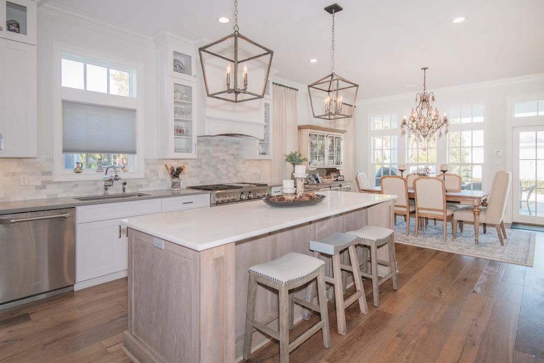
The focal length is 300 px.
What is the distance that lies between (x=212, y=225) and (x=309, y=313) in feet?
4.05

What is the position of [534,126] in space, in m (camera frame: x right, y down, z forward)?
(4.95, -1.04, 5.68)

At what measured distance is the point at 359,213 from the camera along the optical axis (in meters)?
3.25

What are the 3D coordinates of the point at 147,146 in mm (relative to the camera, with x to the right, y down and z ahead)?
(-1633, -466, 3959)

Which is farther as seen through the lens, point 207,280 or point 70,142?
point 70,142

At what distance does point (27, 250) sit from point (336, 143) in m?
5.83

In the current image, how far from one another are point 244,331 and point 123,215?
197 centimetres

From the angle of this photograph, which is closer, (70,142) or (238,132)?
(70,142)

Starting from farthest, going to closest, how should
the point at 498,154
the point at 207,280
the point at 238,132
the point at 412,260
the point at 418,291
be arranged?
the point at 498,154 → the point at 238,132 → the point at 412,260 → the point at 418,291 → the point at 207,280

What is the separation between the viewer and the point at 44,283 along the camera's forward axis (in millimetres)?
2733

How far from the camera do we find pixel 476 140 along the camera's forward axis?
20.6ft

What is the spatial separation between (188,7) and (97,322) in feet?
10.0

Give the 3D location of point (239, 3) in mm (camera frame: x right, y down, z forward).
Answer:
(-328, -1796, 3031)

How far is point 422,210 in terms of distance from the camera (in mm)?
4906

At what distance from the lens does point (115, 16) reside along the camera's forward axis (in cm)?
331

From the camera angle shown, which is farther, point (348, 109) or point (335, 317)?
point (348, 109)

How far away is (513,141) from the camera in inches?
232

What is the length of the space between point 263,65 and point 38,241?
3.67 metres

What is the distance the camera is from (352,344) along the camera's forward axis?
6.80 ft

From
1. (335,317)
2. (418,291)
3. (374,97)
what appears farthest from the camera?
(374,97)

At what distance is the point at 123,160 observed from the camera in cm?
383

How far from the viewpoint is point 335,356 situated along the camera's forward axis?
6.38ft

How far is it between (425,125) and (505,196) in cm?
163
